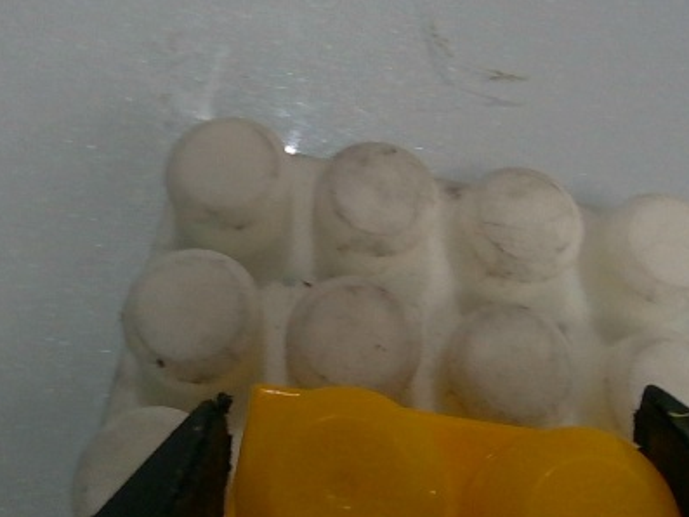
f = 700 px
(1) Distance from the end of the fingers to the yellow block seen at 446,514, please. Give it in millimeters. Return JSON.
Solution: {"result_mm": 19}
